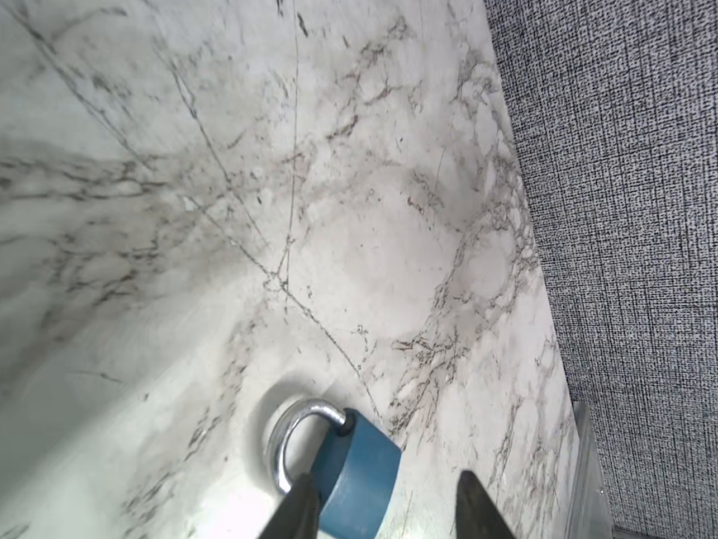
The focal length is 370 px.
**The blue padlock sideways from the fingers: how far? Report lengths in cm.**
I'd say 1.1 cm left.

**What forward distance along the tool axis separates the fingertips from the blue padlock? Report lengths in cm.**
4.8 cm or so.

